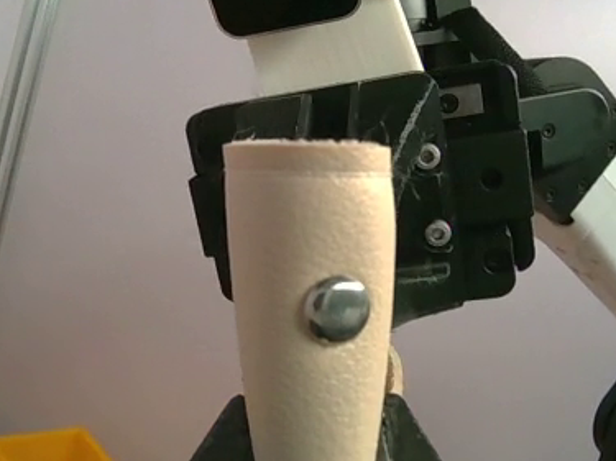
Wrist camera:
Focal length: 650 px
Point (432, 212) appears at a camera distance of 7.1 inches.
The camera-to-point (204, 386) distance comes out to 32.1 inches.
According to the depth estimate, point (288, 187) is 2.5 inches from the camera.
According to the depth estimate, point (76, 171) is 32.7 inches from the camera.
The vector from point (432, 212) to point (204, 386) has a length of 27.1 inches.
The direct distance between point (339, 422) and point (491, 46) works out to 8.9 inches.
